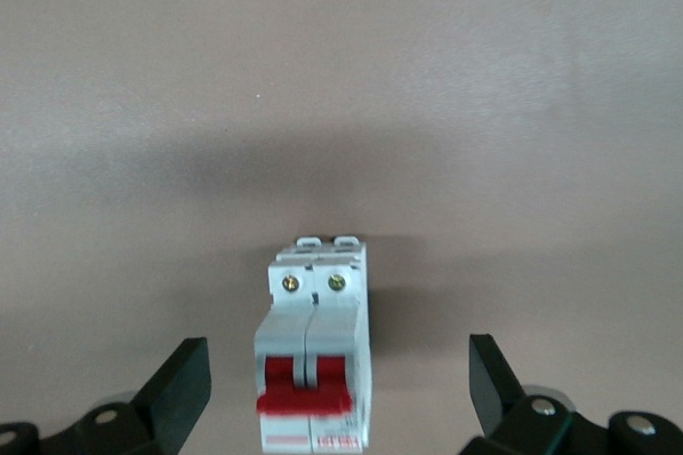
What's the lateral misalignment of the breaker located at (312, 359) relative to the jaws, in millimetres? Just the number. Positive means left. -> 9
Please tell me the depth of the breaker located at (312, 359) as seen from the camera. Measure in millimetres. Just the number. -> 152
